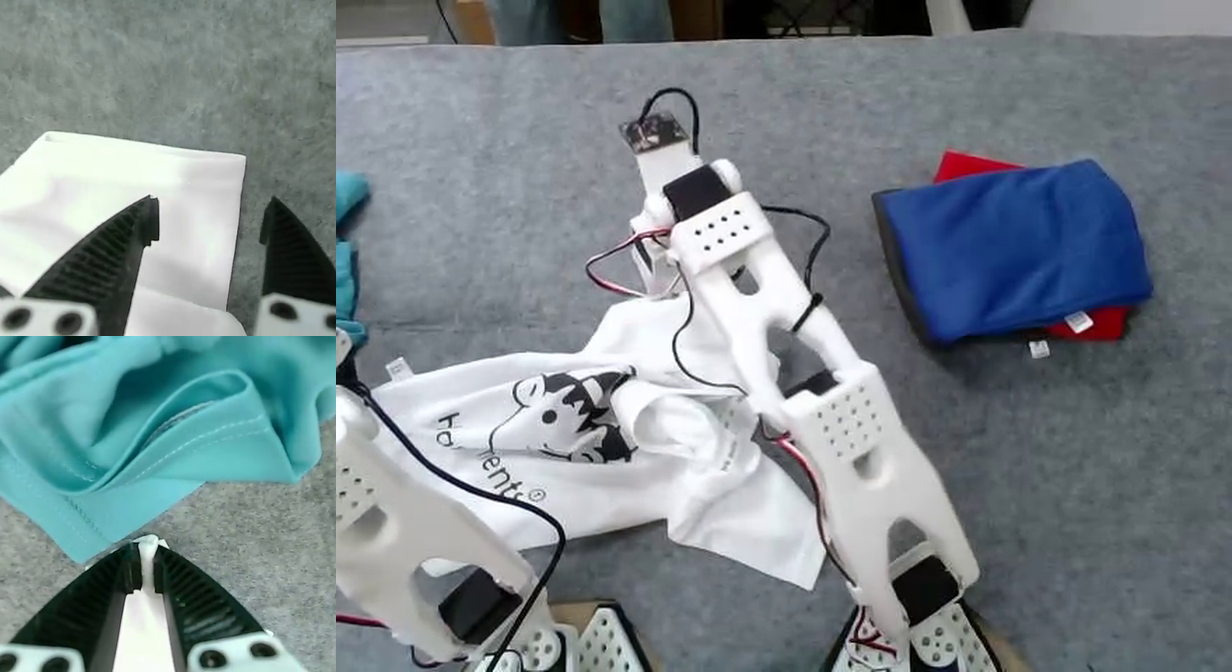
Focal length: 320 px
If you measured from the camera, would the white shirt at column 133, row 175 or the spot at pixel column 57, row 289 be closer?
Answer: spot at pixel column 57, row 289
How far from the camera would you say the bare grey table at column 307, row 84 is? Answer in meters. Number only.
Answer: 0.127
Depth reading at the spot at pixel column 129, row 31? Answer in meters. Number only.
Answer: 0.126
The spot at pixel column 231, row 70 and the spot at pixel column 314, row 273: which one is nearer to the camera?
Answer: spot at pixel column 314, row 273
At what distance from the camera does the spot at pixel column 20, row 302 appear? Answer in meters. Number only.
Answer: 0.077
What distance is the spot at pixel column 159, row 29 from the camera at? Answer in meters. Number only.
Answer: 0.125
